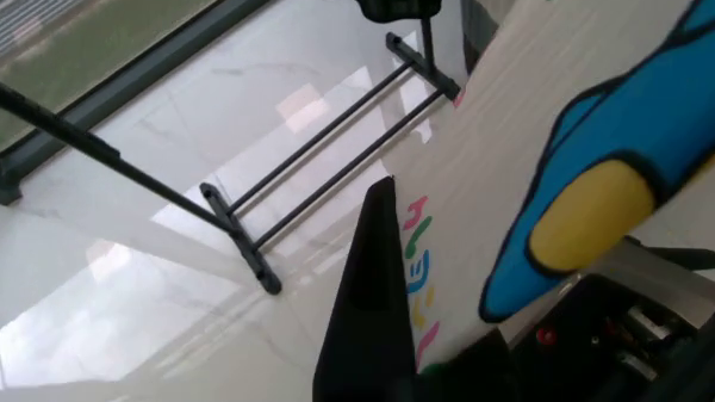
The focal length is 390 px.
For this image, is pixel column 131, row 75 less than 9.4 feet away from the camera? Yes.
Estimate the true distance between pixel column 361, row 53 and pixel column 14, row 372. (in feet) Tell me briefly. About 4.5 feet apart.
the depth at pixel column 14, row 372? (in feet) Tell me briefly. Roughly 3.5 feet from the viewpoint.
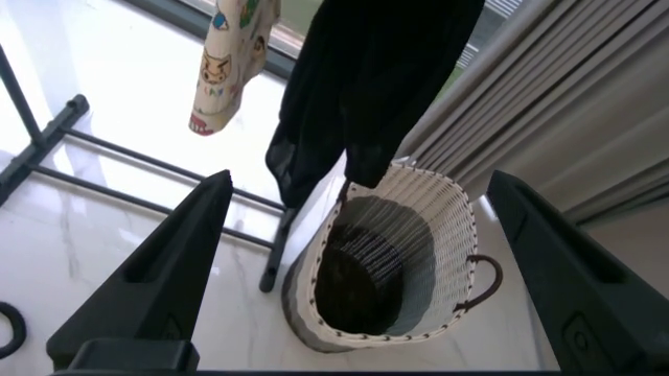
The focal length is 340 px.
For this image, is pixel column 143, row 21 less than 2 feet away from the camera? No.
Estimate the true distance between pixel column 250, row 130 and pixel column 365, row 216. (in feet) Tell me briefly. About 1.9 feet apart.
the depth at pixel column 18, row 165? (in feet) Tell me briefly. Roughly 2.9 feet from the viewpoint.
